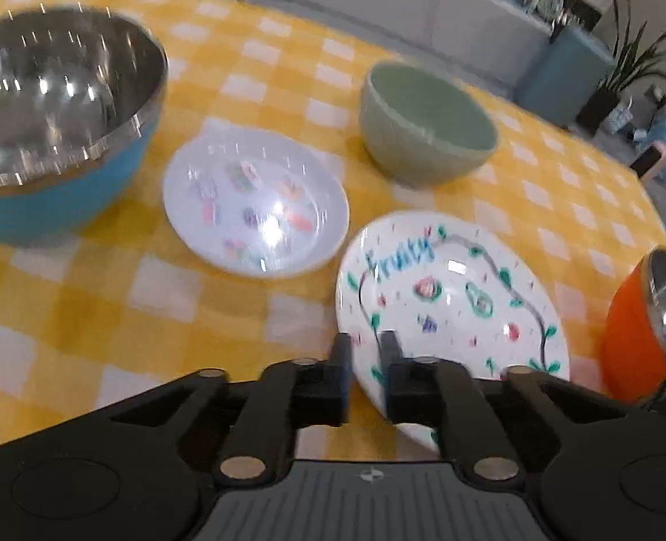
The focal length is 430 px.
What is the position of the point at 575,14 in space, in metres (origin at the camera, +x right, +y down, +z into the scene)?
(1.069, -1.137, 1.449)

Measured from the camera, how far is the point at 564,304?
27.6cm

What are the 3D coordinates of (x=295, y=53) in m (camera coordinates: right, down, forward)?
(-0.035, -0.183, 0.333)

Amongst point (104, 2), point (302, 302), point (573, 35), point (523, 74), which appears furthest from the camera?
point (523, 74)

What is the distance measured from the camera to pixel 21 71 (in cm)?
15.7

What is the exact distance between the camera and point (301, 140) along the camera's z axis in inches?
10.74

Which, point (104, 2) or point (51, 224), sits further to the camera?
point (104, 2)

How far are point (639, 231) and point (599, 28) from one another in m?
1.740

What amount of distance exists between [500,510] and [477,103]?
0.948ft

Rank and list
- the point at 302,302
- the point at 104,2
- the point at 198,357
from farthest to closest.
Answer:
1. the point at 104,2
2. the point at 302,302
3. the point at 198,357

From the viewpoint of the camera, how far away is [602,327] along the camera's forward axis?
0.913 feet

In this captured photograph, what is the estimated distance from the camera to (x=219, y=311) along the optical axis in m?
0.191

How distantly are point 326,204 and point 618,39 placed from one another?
1974 millimetres

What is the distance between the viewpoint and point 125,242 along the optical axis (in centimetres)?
19.1

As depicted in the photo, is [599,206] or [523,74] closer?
[599,206]

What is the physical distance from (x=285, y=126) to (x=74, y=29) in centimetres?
15.3

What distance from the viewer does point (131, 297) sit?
17.9 centimetres

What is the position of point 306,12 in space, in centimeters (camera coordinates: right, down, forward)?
(-10.8, -89.5, 131.1)

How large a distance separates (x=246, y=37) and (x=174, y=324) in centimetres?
26.4

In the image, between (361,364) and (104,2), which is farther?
(104,2)

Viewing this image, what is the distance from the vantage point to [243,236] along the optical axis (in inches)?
8.38

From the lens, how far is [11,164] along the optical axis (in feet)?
0.524

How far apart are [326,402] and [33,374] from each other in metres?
0.133
